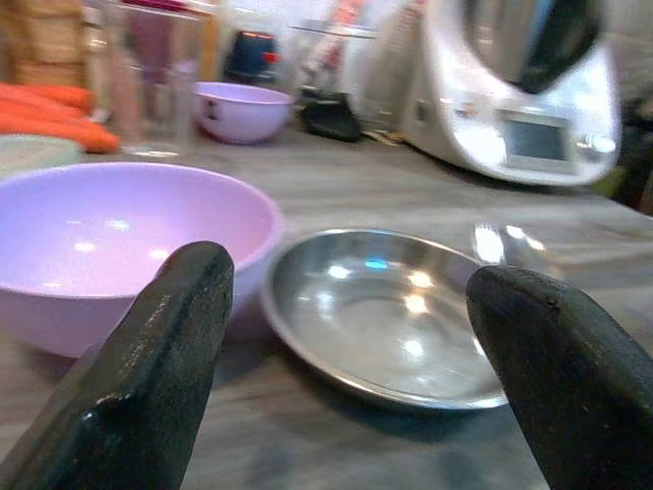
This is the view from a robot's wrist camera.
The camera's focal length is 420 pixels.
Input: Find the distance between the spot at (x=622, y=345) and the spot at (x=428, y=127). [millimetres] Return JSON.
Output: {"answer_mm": 582}
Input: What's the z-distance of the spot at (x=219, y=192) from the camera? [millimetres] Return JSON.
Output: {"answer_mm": 246}
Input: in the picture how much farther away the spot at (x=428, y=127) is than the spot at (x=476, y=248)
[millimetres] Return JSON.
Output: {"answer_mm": 256}
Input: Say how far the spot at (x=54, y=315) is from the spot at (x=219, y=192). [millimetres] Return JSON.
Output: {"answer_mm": 124}
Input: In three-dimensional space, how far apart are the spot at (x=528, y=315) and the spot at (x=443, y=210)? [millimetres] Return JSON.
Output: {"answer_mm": 376}
